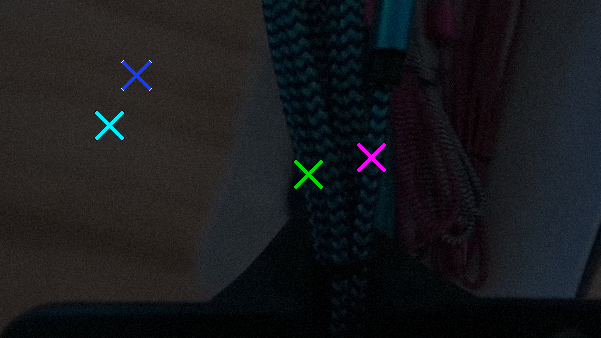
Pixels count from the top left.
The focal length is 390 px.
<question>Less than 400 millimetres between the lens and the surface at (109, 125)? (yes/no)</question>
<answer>yes</answer>
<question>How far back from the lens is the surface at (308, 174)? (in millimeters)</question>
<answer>78</answer>
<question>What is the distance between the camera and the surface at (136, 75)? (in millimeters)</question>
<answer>204</answer>
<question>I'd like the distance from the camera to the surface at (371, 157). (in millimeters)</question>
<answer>77</answer>
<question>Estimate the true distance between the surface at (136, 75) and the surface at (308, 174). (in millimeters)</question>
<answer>164</answer>
